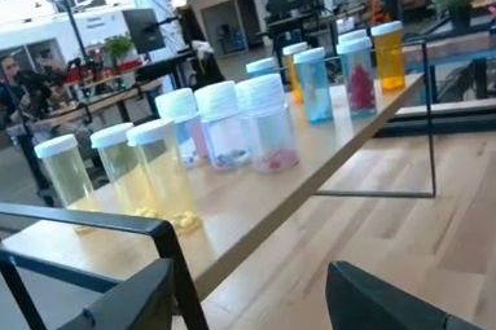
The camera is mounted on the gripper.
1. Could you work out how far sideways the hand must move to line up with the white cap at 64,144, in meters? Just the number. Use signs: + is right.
-0.114
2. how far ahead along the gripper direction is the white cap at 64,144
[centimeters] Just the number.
17.7
